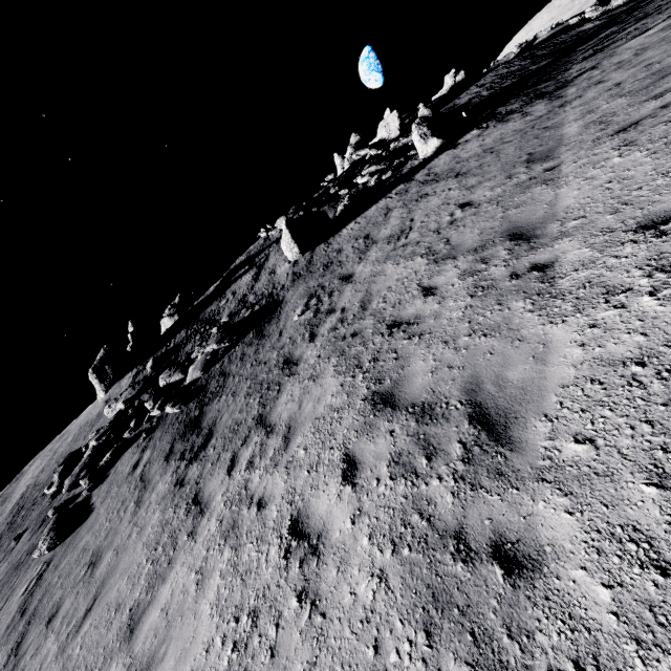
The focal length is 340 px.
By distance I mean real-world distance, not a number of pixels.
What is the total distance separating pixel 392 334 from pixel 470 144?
13.1 m

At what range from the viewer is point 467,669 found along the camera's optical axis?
7.38 ft

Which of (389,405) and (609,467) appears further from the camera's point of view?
(389,405)

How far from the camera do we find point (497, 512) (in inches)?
113

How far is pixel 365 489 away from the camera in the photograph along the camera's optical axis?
4.09 meters

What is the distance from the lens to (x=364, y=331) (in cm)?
780

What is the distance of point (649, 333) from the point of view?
9.86 feet

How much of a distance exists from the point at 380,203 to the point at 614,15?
2218cm

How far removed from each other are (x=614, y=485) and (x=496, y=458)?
96cm

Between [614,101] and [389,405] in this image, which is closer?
[389,405]

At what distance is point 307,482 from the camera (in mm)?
5047

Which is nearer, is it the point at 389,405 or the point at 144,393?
the point at 389,405

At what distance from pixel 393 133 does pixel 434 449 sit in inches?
1262

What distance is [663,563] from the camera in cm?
194

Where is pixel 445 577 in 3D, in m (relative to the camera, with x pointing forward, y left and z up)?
(2.76, -0.90, -1.99)

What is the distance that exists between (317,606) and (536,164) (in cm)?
1007

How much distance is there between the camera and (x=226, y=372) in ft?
41.7

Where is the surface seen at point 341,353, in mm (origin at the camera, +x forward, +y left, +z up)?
(7746, -133, -424)

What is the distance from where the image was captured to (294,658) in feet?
10.5

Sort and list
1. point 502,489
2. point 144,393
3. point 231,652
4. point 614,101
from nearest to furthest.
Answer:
point 502,489
point 231,652
point 614,101
point 144,393

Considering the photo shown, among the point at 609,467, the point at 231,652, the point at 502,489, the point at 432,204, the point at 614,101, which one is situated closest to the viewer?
the point at 609,467

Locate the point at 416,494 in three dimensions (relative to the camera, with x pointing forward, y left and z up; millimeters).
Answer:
(3543, -858, -1677)

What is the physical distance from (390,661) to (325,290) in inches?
425
